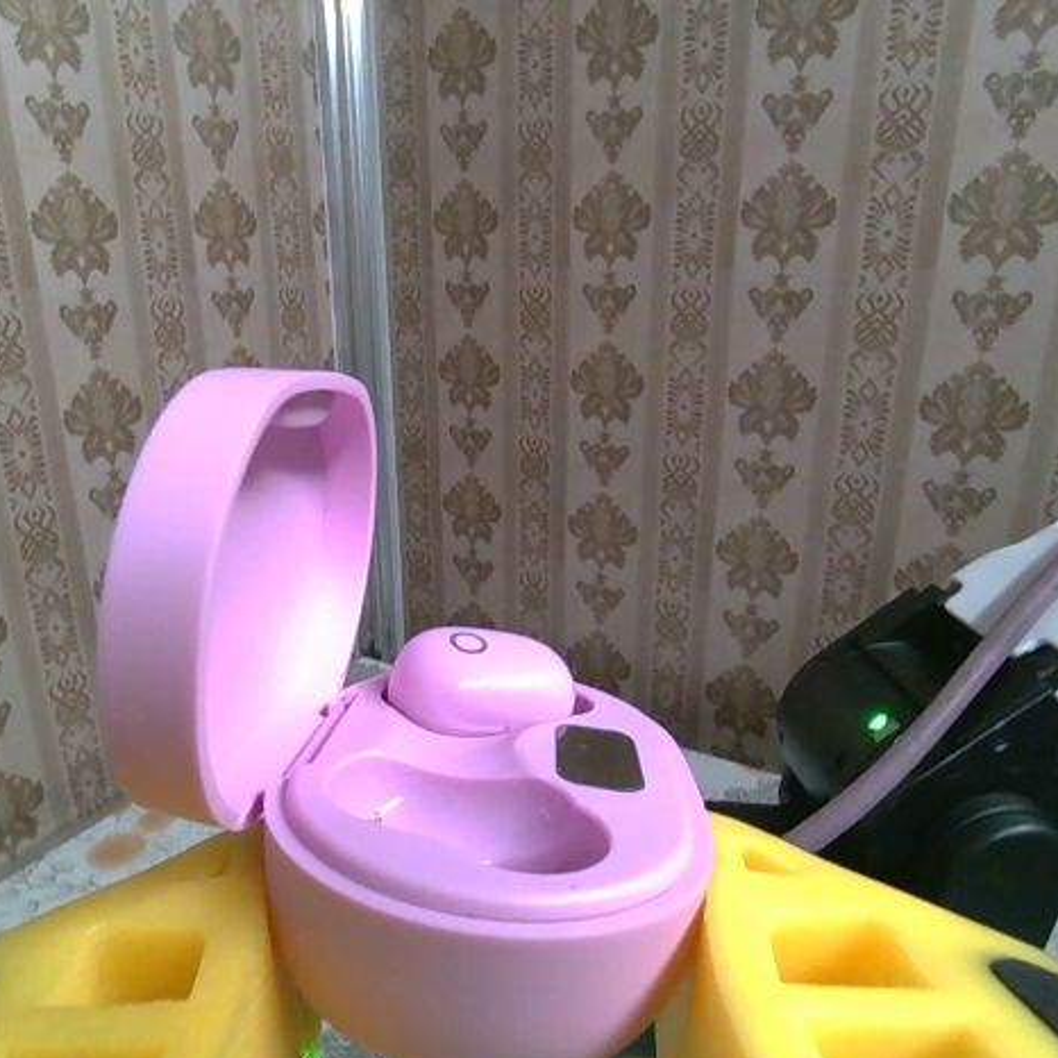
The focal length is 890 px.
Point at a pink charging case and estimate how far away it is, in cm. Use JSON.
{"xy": [486, 827], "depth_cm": 8.0}
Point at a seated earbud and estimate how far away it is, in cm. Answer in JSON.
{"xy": [466, 682], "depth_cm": 9.3}
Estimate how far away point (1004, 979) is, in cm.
6.1
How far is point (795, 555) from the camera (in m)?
0.72
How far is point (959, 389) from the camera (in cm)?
62.3
